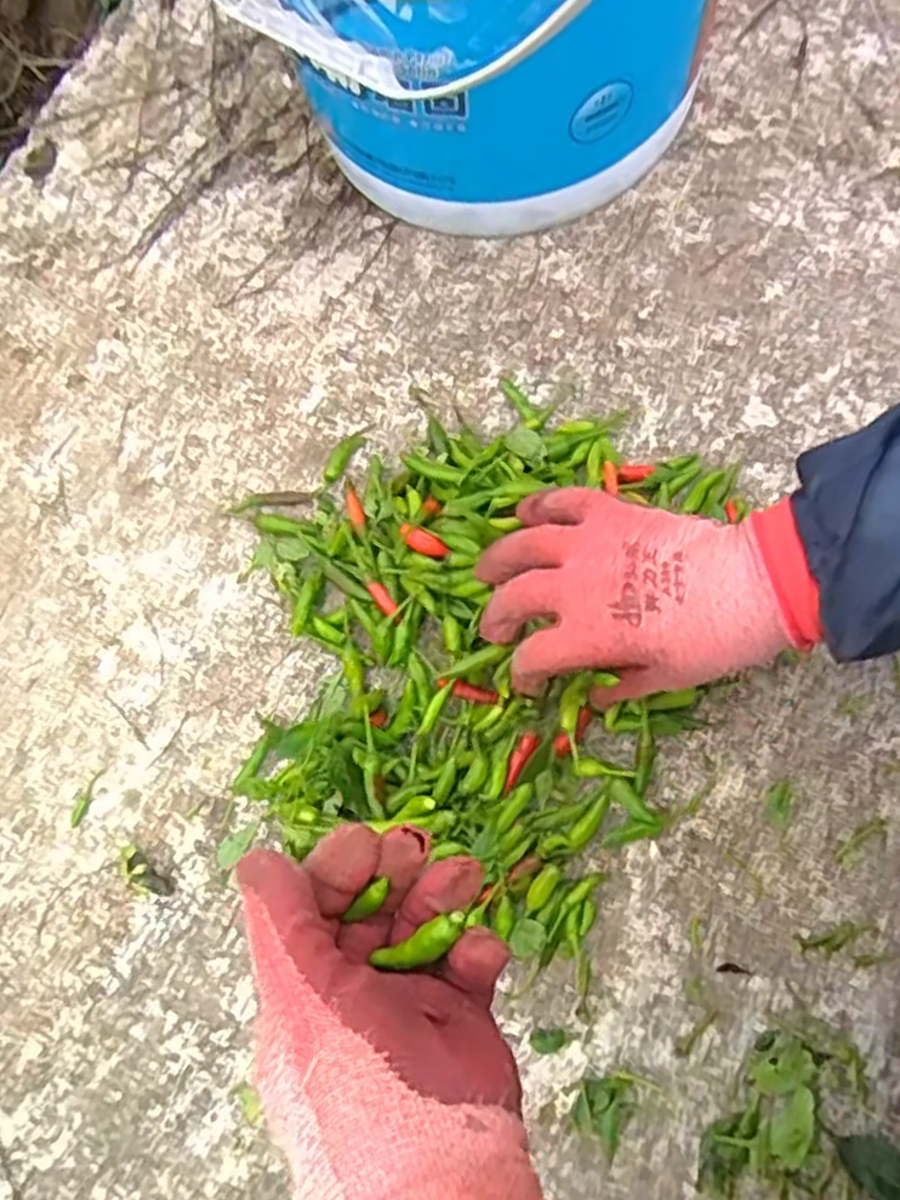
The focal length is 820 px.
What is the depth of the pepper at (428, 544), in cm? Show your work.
Opposite edges: (400, 529), (447, 555)
Real size ≈ 3.0 cm
Size in pixels = √((447 − 400)² + (555 − 529)²) = 54 px
Depth = focal length × real size / size in pixels = 820 × 3.0 / 54 = 45.6 cm
